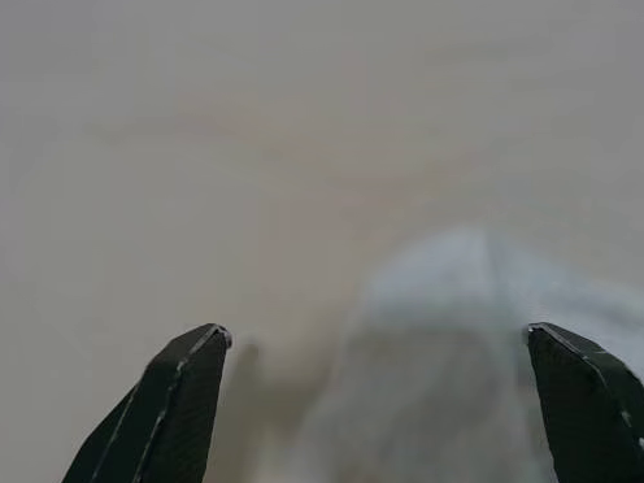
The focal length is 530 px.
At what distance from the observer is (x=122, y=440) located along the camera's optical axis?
0.071m

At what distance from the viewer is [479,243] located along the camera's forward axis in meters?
0.146

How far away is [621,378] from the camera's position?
7.8cm

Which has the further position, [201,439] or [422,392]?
[422,392]

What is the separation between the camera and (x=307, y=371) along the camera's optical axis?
5.48 inches

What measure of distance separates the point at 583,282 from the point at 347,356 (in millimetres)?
64

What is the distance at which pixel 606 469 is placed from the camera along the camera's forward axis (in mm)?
74

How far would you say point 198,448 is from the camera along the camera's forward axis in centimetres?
8.7

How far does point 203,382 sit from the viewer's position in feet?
0.301

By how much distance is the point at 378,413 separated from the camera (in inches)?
4.97

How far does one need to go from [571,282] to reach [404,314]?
0.044 meters

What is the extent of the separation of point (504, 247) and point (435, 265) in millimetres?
19

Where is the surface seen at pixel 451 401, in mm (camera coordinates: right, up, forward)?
(31, -38, 122)

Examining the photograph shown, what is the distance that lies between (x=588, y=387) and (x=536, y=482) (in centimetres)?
3.8

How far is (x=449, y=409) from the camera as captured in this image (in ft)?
0.399

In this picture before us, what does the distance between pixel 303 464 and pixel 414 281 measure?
55 mm

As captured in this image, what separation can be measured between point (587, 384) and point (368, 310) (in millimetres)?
68

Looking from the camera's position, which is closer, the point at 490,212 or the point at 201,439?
the point at 201,439

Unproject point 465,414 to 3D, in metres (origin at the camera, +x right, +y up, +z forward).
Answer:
(0.033, -0.040, 0.120)

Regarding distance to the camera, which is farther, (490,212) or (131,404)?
(490,212)

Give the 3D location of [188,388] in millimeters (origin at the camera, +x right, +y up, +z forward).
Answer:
(-21, -23, 84)
